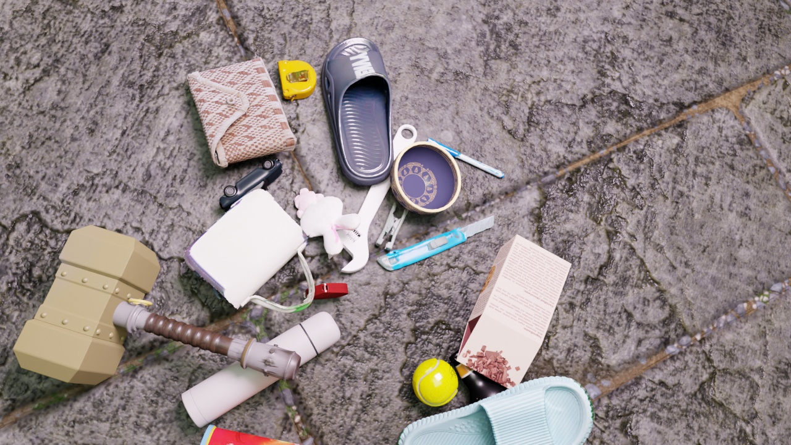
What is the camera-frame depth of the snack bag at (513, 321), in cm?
84.6
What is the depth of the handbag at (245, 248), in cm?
81.3
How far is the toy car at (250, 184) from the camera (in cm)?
85.7
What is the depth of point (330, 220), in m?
0.84
